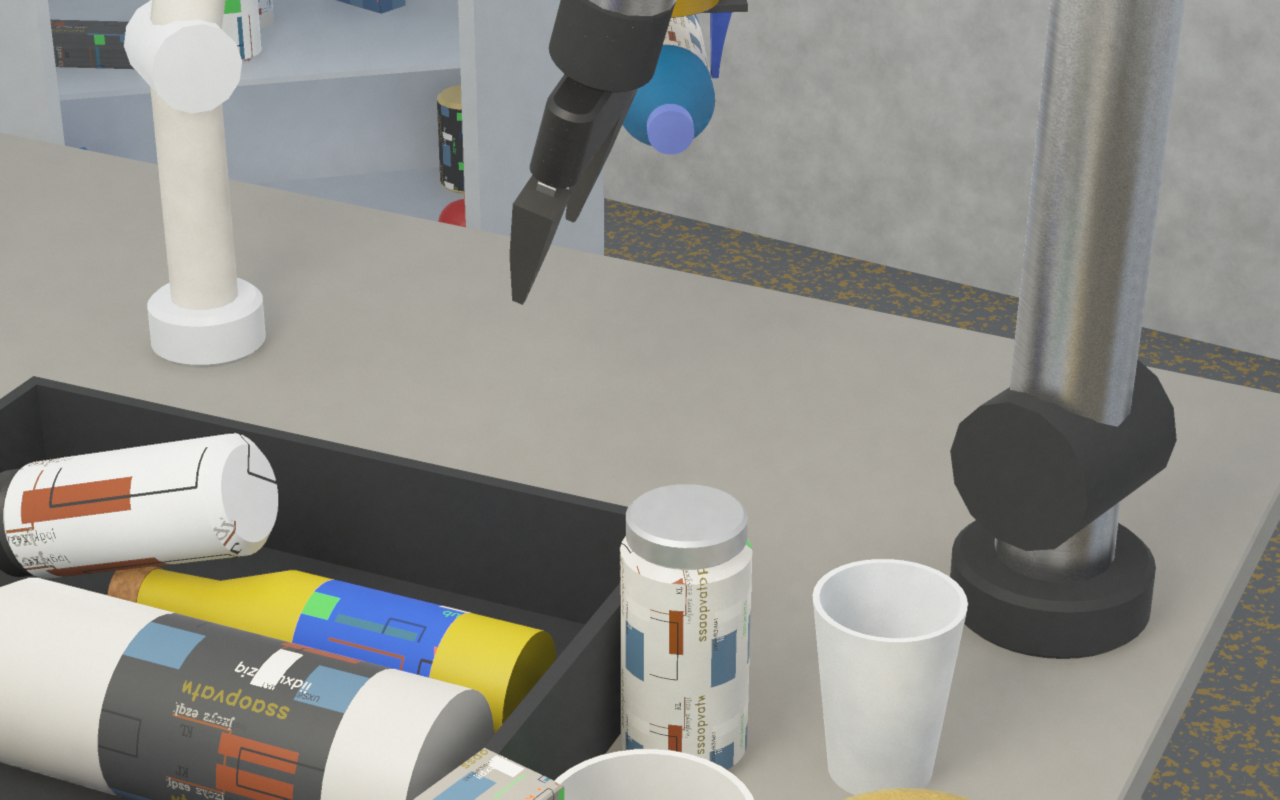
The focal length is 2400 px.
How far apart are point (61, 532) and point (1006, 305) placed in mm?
2586

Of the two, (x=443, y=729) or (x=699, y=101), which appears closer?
(x=443, y=729)

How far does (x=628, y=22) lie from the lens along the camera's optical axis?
1294mm

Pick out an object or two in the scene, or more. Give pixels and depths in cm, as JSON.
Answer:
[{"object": "jar", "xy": [137, 508], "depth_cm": 116.9}]

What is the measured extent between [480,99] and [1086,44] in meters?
1.07

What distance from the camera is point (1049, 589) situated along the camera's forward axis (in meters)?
1.23

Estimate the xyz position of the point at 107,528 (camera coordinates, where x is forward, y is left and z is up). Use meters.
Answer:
(1.179, 0.261, -0.063)

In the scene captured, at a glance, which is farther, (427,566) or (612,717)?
(427,566)

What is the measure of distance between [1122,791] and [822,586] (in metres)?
0.17

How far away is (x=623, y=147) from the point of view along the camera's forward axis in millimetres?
3930

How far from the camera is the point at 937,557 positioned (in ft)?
4.35

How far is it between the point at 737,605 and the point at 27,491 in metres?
0.37

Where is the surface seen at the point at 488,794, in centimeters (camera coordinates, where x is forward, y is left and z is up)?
(84.4, 5.3, -13.9)

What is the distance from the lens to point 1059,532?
3.937 feet

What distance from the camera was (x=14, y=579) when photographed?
4.258ft

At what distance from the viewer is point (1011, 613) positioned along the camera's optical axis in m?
1.23

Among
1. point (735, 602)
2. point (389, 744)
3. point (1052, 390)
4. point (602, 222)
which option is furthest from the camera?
point (602, 222)

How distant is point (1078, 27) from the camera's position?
3.620 ft
